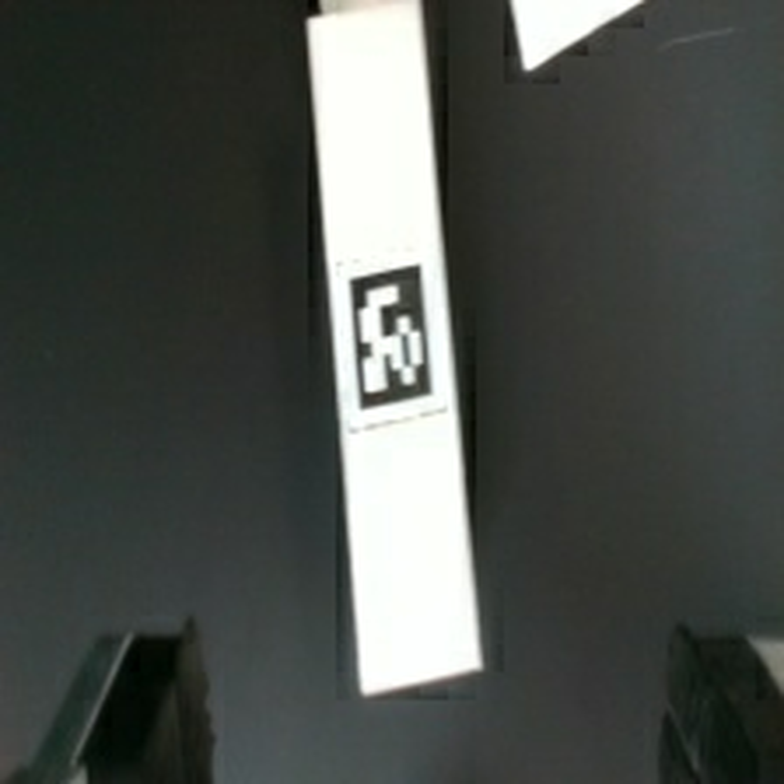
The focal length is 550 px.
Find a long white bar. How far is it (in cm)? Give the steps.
Position in the image: (407, 509)
Endpoints: (338, 350), (450, 341)
Span in pixels = √((450 − 338)² + (350 − 341)²) = 112 px
Physical span ≈ 3.0 cm
Distance = focal length × physical span / span in pixels = 550 × 3.0 / 112 = 14.7 cm
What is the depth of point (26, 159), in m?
0.176
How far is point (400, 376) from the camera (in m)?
0.146
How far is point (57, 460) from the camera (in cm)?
17.3
